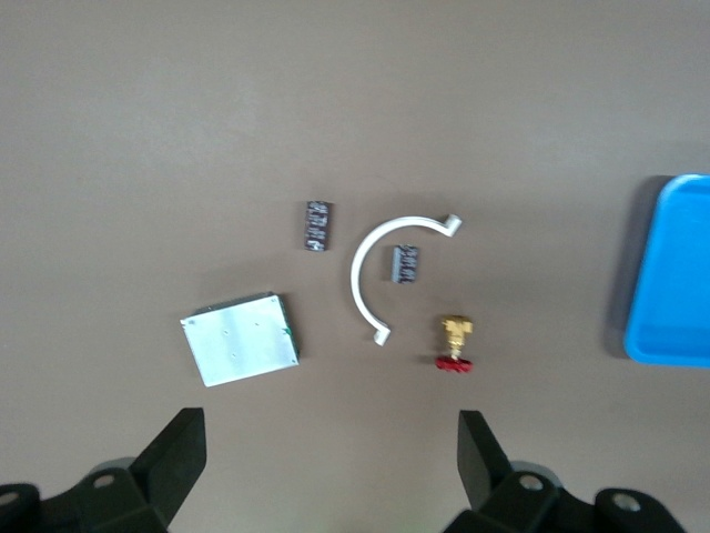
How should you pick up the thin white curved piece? Grip it gently mid-curve, without bending it.
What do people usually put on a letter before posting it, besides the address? A postage stamp
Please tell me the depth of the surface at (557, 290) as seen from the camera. 23.9 inches
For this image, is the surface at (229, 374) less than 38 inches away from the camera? yes
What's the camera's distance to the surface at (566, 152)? 22.2 inches
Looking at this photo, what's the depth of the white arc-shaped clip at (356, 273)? 22.3 inches
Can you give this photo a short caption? Small hardware parts on a plain grey surface
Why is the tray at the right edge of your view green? The tray at the right edge is actually blue, not green.
